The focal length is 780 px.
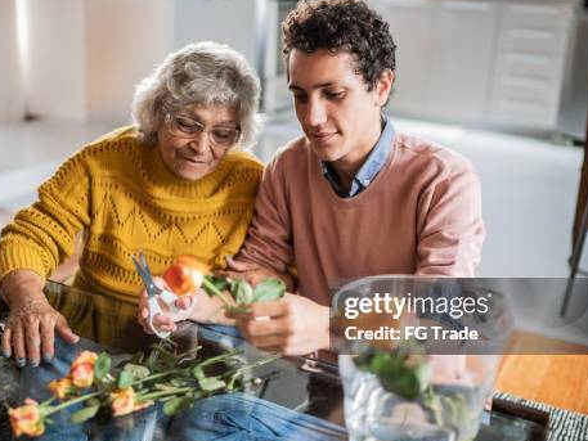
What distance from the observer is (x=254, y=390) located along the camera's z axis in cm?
122

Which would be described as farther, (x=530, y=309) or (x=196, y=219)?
(x=530, y=309)

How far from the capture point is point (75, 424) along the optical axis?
1.08m

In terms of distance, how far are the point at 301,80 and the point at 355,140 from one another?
15 centimetres

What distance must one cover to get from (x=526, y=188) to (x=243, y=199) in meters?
2.81

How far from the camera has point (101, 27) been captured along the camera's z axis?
473 centimetres

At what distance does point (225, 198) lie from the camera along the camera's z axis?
1628mm

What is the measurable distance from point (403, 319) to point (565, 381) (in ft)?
4.60

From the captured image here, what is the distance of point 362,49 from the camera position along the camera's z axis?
1.34 meters

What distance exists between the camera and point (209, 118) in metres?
1.49

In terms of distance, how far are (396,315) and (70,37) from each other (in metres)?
4.17

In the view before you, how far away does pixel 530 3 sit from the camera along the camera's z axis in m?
5.09

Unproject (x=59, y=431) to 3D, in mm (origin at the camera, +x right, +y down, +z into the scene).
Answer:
(-328, 296, 1077)

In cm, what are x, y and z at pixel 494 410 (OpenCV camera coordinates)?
(31, 30, 122)

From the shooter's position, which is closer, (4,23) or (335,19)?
(335,19)

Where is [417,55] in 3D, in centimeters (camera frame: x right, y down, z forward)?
(87, -116, 553)

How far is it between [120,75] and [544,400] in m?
3.44

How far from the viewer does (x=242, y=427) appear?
114 cm

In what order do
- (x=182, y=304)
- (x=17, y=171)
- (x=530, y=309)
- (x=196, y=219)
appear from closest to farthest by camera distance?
(x=182, y=304)
(x=196, y=219)
(x=530, y=309)
(x=17, y=171)

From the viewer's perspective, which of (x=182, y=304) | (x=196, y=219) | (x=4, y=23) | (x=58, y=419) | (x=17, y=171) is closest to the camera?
(x=58, y=419)

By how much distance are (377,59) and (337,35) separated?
0.09 metres

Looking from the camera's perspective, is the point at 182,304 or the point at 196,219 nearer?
the point at 182,304

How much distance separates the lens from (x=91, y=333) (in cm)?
137
